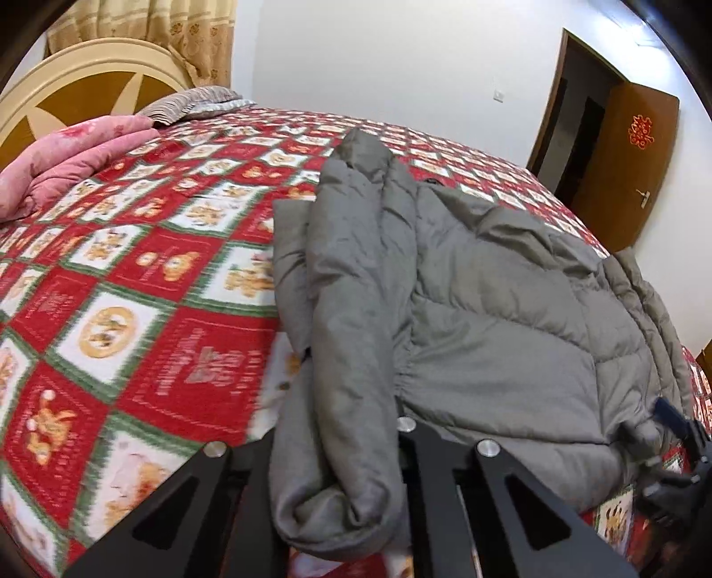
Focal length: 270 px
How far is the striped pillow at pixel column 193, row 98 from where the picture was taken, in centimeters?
86.1 centimeters.
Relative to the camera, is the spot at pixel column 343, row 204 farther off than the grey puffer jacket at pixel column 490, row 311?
No.
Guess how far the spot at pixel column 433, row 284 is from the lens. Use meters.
0.193 meters.
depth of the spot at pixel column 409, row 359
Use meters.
0.152 meters.
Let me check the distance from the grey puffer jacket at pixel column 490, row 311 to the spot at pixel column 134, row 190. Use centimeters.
51.8 centimeters.
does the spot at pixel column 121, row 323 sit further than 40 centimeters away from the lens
No.
